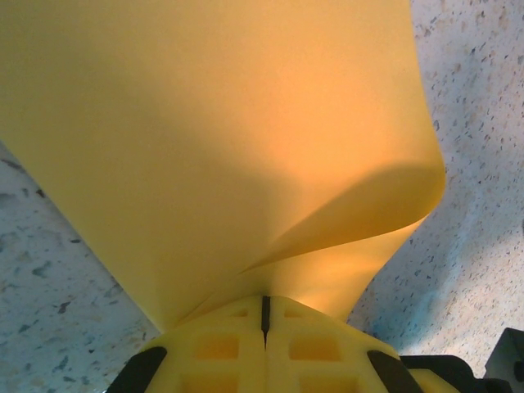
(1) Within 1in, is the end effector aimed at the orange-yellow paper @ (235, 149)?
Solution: nope
